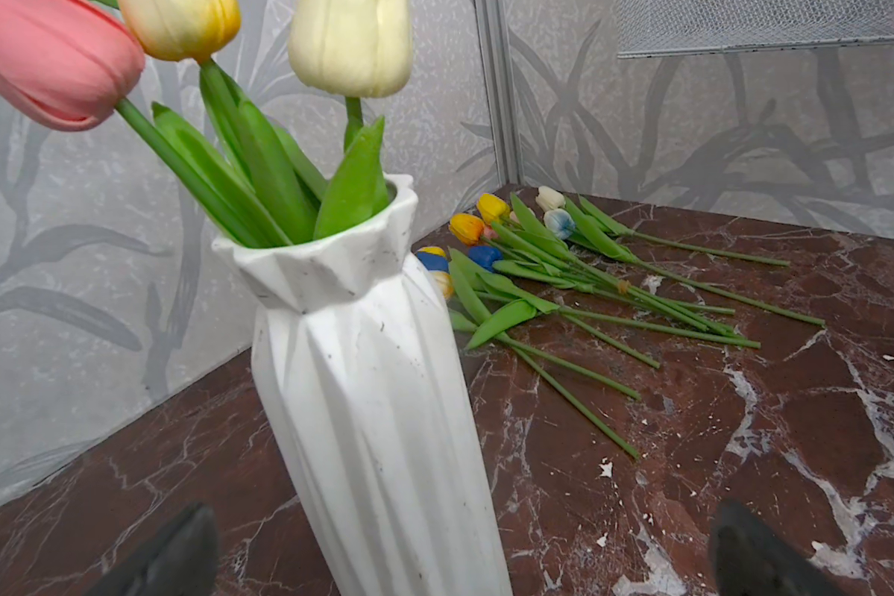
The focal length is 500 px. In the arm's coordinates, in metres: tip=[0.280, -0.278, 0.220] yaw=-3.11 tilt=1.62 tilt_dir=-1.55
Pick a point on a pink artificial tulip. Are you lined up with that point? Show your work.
Pink artificial tulip: pixel (35, 42)
Where the gripper would land if it went straight down: below the image
Gap right in the image ≈ -0.090 m
Gap up in the image ≈ 0.070 m
Image right, in the arm's axes = (cos(yaw), sin(yaw)) = (cos(-3.11), sin(-3.11)) = (-1.000, -0.032)
Image up, in the arm's axes = (-sin(yaw), cos(yaw)) = (0.032, -1.000)
Move = gap right · image right + gap up · image up = -0.090 · (-1.000, -0.032) + 0.070 · (0.032, -1.000) = (0.092, -0.067) m
New position = tip + move = (0.280, -0.278) + (0.092, -0.067) = (0.372, -0.345) m
Length of the move = √(0.092² + (-0.067)²) = 0.114 m
Lined up (within 0.02 m)? 0.114 ≥ 0.02, so no
